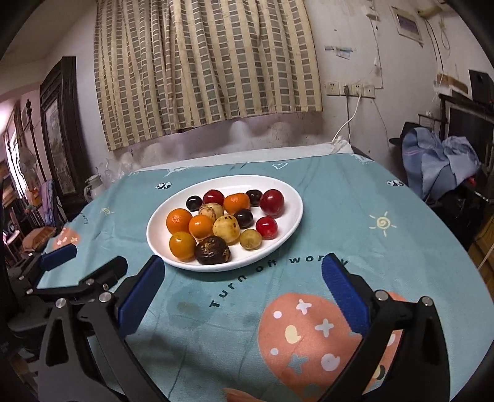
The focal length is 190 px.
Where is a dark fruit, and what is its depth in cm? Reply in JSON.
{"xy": [211, 250], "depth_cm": 22.3}
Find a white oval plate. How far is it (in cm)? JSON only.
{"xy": [158, 236], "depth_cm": 28.0}
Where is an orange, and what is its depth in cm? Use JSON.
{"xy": [179, 218], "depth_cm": 27.4}
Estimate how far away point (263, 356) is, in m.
0.126
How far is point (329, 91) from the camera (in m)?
0.891
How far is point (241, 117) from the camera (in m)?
0.950
